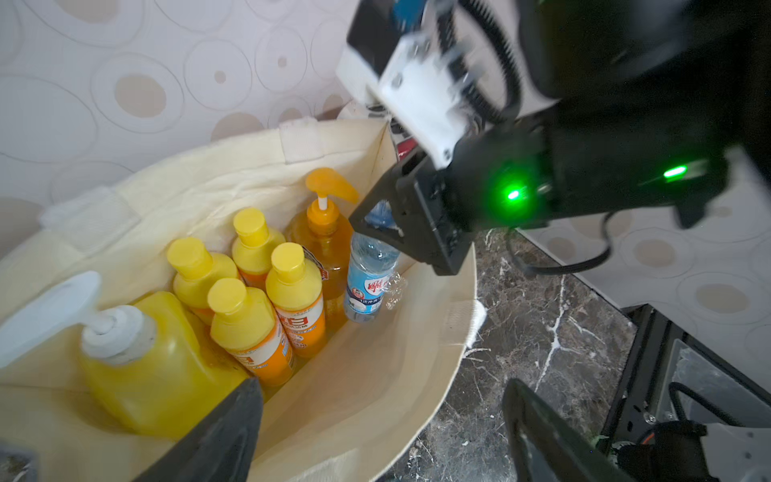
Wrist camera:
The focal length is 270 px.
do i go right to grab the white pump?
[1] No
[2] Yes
[1]
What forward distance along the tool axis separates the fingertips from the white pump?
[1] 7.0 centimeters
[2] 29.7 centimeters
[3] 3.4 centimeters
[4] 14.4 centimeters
[1]
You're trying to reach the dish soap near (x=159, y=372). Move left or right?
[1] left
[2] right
[1]
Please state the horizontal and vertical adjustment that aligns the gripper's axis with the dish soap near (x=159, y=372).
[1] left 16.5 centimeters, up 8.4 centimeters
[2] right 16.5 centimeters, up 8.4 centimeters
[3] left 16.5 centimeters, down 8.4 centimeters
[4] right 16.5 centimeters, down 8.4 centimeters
[3]
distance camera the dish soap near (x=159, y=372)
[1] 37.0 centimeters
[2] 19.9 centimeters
[2]
